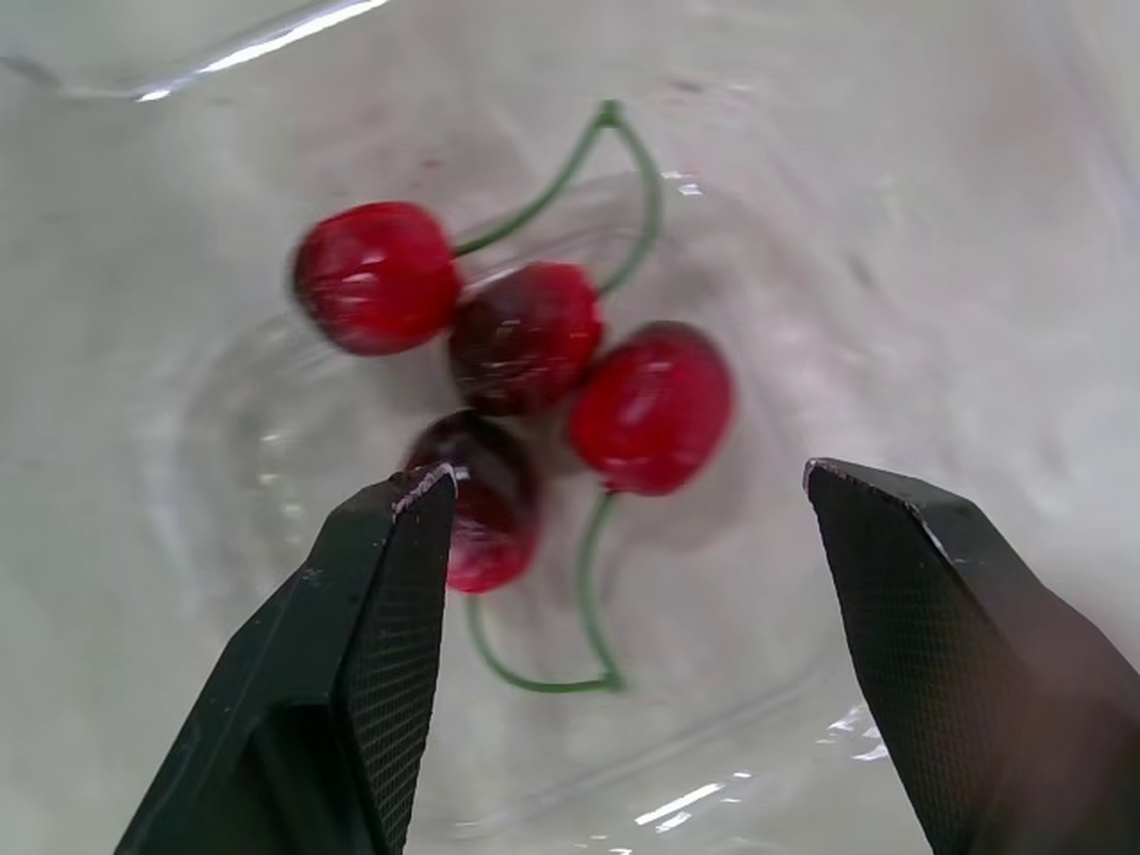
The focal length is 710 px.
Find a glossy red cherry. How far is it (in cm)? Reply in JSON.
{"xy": [524, 339], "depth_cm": 11.9}
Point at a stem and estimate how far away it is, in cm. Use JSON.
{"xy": [611, 681], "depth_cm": 14.1}
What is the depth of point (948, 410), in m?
0.138
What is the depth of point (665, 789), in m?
0.140
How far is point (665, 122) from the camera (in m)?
0.143
